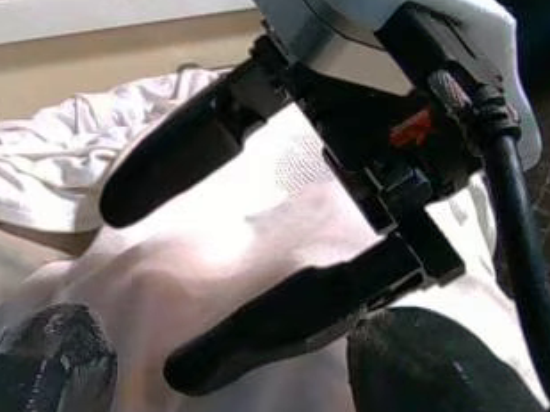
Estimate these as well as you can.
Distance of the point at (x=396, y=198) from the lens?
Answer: 7.3 inches.
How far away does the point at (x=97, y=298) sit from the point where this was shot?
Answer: 10.5 inches.
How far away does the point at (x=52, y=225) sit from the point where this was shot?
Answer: 13.1 inches.
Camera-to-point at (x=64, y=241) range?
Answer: 13.3 inches.
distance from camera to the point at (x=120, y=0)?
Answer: 25.0 inches.
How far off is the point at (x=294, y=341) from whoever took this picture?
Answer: 7.9 inches.
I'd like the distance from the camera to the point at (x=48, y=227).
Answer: 13.1 inches.
